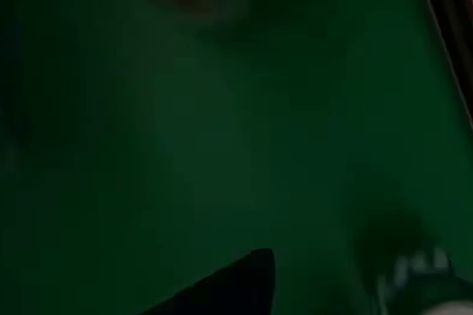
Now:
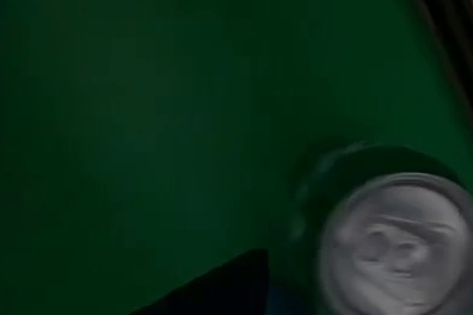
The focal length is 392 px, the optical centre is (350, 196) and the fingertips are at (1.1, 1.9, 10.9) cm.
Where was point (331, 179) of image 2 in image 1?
[410, 295]
